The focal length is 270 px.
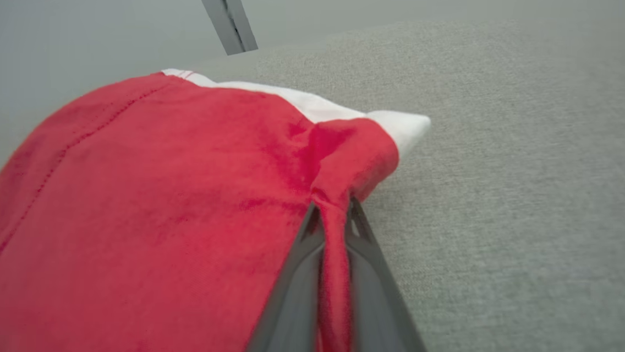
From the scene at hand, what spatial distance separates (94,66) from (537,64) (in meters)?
0.863

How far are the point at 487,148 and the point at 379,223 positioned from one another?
3.09 inches

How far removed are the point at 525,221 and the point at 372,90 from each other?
13.2 cm

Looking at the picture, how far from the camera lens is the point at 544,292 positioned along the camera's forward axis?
0.322ft

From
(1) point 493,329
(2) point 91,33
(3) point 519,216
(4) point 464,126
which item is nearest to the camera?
(1) point 493,329

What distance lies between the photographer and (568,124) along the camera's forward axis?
0.148m

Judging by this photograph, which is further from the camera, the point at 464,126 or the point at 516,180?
the point at 464,126

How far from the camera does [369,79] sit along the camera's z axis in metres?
0.216

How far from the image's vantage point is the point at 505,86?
18.0 centimetres

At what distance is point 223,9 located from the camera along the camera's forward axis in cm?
56.9

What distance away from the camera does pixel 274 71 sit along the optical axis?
0.261 meters

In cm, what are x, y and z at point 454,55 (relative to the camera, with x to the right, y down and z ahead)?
(11.8, -10.0, 21.9)

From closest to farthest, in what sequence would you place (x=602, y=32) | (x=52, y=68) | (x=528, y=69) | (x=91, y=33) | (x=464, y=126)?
(x=464, y=126) < (x=528, y=69) < (x=602, y=32) < (x=91, y=33) < (x=52, y=68)

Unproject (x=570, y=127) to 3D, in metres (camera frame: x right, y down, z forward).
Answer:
(0.150, -0.028, 0.146)

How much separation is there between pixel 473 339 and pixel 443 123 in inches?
4.72

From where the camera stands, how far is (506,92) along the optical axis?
175 millimetres

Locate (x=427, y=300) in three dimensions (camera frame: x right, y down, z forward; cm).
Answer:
(4.6, 5.0, 10.5)

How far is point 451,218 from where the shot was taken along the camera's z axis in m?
0.125

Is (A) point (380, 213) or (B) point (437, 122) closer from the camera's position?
(A) point (380, 213)

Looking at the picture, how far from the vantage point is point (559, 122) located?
0.151 metres

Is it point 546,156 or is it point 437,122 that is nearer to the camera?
point 546,156

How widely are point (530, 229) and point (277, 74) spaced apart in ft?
0.733

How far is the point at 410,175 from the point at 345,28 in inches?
21.18
